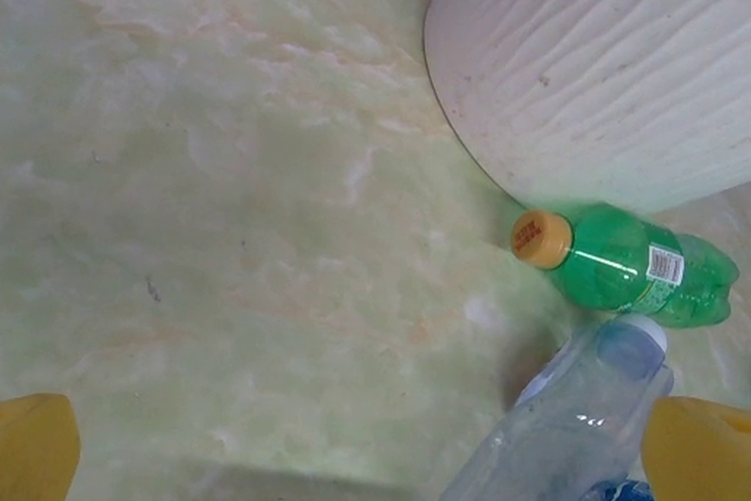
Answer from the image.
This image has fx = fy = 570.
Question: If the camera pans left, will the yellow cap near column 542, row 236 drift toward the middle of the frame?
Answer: No.

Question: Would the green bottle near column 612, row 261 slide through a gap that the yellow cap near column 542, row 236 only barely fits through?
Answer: No.

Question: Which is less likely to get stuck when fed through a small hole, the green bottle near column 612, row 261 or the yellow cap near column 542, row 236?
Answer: The yellow cap.

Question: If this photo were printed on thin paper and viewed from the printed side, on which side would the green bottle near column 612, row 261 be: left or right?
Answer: Right.

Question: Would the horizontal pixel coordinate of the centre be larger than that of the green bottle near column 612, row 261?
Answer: No.

